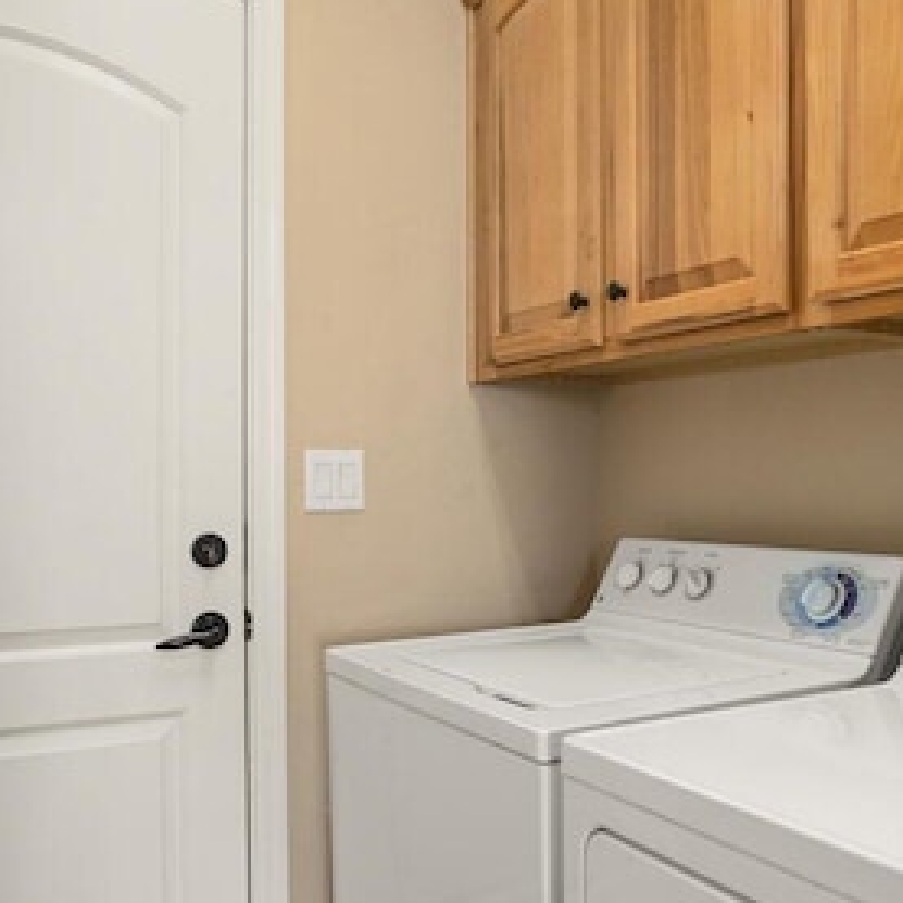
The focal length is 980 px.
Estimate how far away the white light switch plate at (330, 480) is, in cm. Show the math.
Edges: (334, 448), (334, 512)
Actual size ≈ 12.6 cm
Size in pixels = 512 − 448 = 64 px
Depth = focal length × actual size / size in pixels = 980 × 12.6 / 64 = 192.9 cm
